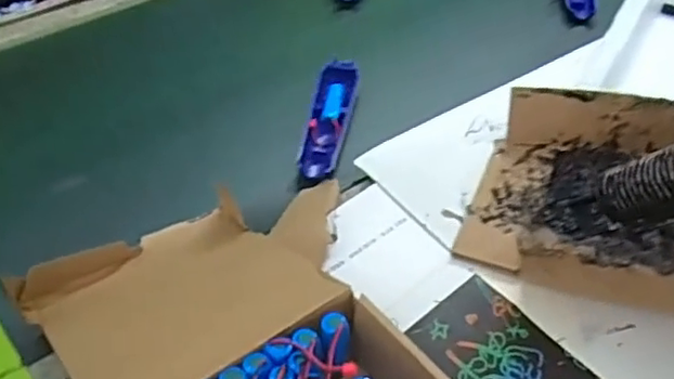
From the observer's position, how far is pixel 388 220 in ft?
1.71

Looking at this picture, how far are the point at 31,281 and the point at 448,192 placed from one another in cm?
30.9

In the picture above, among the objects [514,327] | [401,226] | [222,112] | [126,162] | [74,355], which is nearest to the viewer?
[74,355]

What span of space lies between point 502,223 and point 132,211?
0.982ft

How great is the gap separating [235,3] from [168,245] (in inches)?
13.54

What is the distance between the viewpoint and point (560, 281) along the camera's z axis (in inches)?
17.13

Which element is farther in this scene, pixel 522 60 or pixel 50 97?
pixel 522 60

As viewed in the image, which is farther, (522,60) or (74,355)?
(522,60)

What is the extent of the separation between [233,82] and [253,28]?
7.7 cm

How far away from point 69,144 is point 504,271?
14.77 inches

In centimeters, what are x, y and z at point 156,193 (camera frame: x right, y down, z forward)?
(-15.5, 0.3, 58.5)

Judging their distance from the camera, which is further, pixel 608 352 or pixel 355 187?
pixel 355 187

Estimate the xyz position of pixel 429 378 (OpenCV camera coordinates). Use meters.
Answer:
(0.051, 0.105, 0.376)

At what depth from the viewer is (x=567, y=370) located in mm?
433

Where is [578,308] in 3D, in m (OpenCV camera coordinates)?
(0.165, 0.081, 0.464)

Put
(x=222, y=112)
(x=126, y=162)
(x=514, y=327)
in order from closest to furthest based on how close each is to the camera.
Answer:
(x=514, y=327) < (x=126, y=162) < (x=222, y=112)

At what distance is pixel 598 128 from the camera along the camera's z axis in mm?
523

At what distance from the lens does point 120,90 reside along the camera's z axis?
2.098 ft

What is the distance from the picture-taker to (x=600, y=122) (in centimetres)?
52.1

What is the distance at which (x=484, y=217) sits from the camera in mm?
512

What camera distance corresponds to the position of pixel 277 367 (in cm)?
37.7

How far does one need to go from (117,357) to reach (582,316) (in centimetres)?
30.4

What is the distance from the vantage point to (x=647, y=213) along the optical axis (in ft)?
1.43
